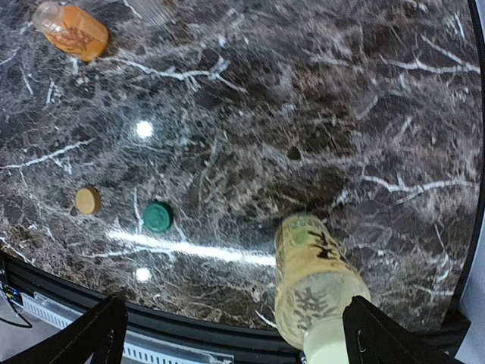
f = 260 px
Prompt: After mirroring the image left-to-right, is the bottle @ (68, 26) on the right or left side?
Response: right

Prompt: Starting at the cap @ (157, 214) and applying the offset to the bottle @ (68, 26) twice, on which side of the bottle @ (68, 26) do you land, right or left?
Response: left

